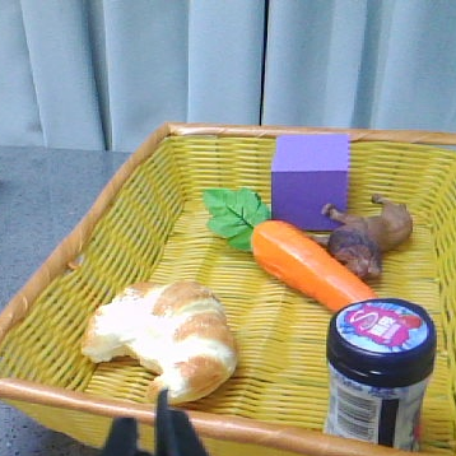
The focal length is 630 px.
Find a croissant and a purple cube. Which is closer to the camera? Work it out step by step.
Croissant: pixel (167, 325), depth ≈ 37.1 cm
Purple cube: pixel (310, 164), depth ≈ 50.6 cm
Compare the depths: 37.1 < 50.6
Closer: croissant
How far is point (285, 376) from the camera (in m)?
0.390
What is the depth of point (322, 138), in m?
0.537
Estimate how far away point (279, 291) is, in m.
0.472
